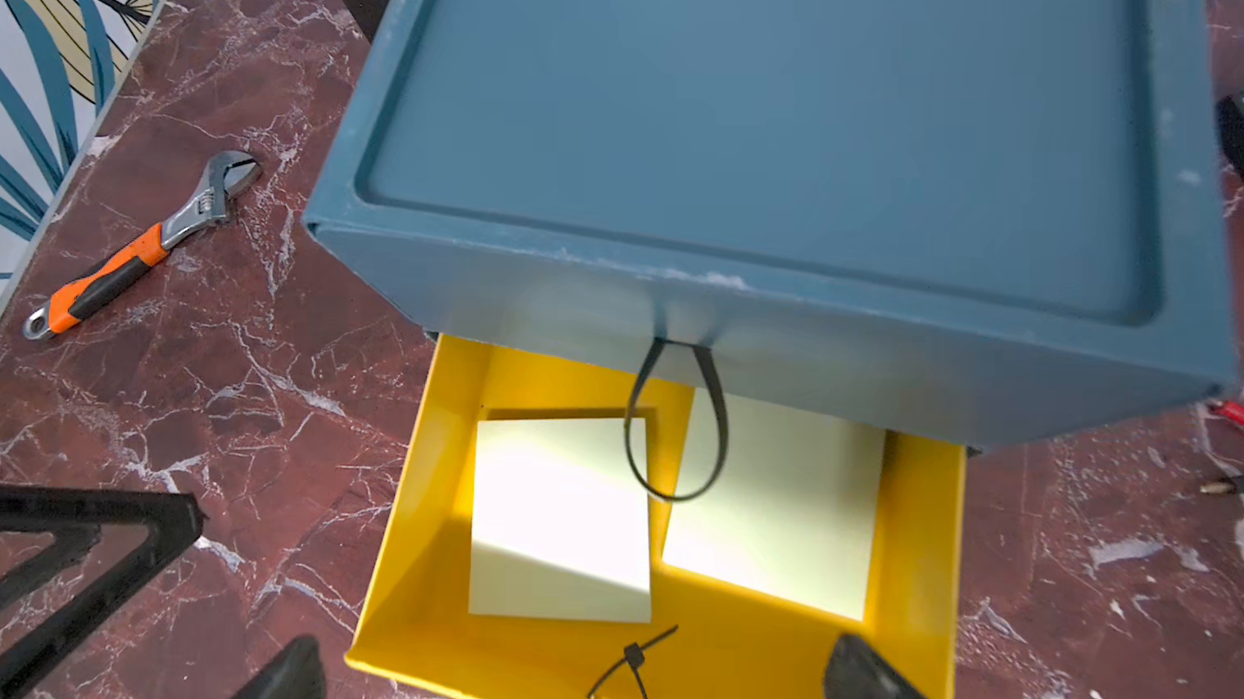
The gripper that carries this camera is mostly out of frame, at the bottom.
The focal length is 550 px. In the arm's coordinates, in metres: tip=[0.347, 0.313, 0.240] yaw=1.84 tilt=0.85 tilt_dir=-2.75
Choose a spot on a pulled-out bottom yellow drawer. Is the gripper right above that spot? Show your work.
Pulled-out bottom yellow drawer: pixel (734, 677)
Spot straight below the gripper: (621, 617)
Offset right in the image ≈ 0.042 m
Offset up in the image ≈ -0.019 m
Image right, in the arm's axes = (cos(yaw), sin(yaw)) = (cos(1.84), sin(1.84)) = (-0.266, 0.964)
Image up, in the arm's axes = (-sin(yaw), cos(yaw)) = (-0.964, -0.266)
Move = offset right × image right + offset up × image up = 0.042 × (-0.266, 0.964) + (-0.019) × (-0.964, -0.266) = (0.007, 0.046) m
Goal = tip + move = (0.347, 0.313) + (0.007, 0.046) = (0.354, 0.359) m
Distance to move = √(0.007² + 0.046²) = 0.047 m
Lined up (within 0.02 m)? 0.047 ≥ 0.02, so no
